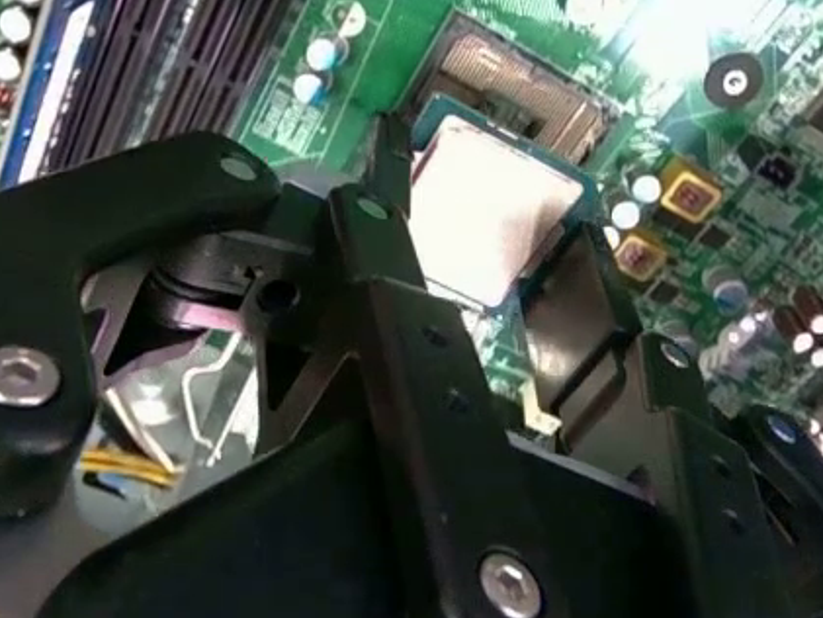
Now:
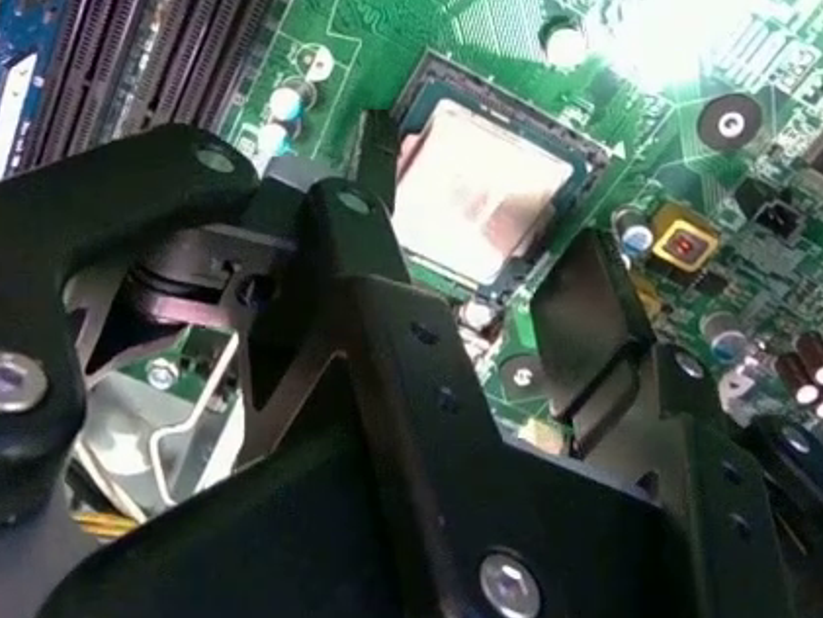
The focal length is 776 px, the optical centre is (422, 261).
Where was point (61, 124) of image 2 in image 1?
[109, 73]
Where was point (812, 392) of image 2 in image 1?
[807, 340]
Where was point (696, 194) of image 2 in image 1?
[702, 149]
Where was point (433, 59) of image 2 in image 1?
[458, 16]
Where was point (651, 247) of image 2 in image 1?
[659, 199]
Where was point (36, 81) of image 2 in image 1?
[89, 30]
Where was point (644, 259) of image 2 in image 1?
[651, 211]
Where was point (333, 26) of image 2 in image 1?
out of view
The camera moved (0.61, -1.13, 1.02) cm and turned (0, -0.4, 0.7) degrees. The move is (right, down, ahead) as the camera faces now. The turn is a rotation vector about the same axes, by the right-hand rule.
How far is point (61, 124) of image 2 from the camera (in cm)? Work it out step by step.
Same point in image 1: (109, 73)
Lens distortion: small
Corrected for the turn = (109, 73) rotated by (0, 0.4, -0.7) degrees = (113, 77)
Shift in x = 113 − 61 = 52 px
Pixels from centre = 113 − 422 = -309 px
Depth = (focal length × move right − pixels from centre × move ahead) ÷ shift = (776 × 0.61 − (-309) × 1.02) ÷ 52 = (473.36 − (-315.18)) ÷ 52 = 788.54 ÷ 52 = 15.2 cm
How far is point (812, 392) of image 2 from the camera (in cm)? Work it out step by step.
Same point in image 1: (807, 340)
Lens distortion: small
Corrected for the turn = (807, 340) rotated by (0, 0.4, -0.7) degrees = (815, 336)
Shift in y = 336 − 392 = -56 px
Pixels from centre = 336 − 261 = 75 px
Depth = (focal length × move down − pixels from centre × move ahead) ÷ shift = (776 × (-1.13) − 75 × 1.02) ÷ (-56) = (-876.88 − 76.5) ÷ (-56) = -953.38 ÷ (-56) = 17.0 cm
